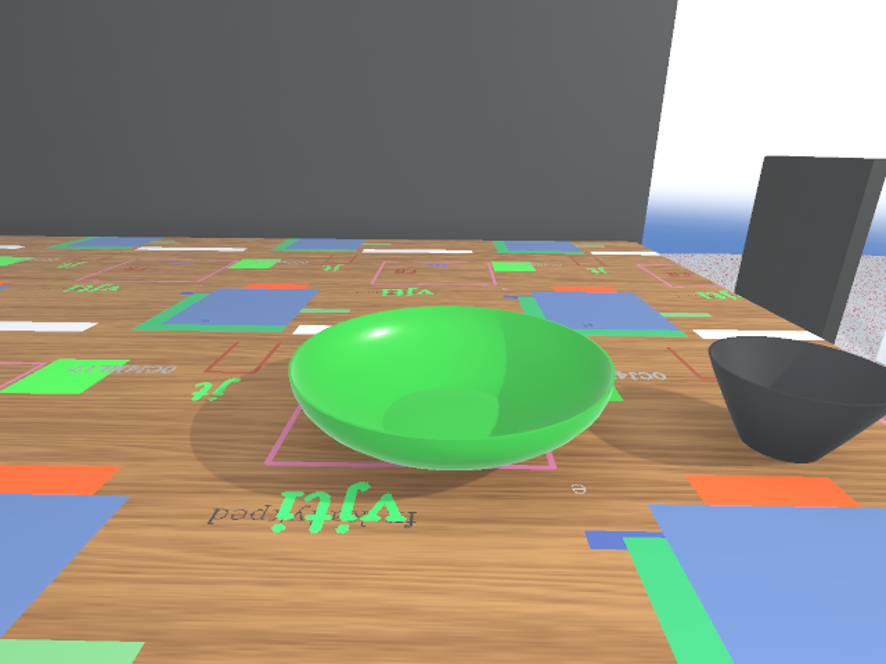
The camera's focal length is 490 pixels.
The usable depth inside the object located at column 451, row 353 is 4.3 cm.
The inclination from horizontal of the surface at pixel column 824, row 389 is 63 deg.
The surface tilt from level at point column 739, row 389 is 65 deg.
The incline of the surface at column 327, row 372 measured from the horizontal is 44 deg.
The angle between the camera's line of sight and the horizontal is 21 deg.
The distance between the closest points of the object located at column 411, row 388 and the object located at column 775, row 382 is 5.3 cm.
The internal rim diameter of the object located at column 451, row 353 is 17.6 cm.
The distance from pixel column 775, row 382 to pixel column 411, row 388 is 22.4 cm.
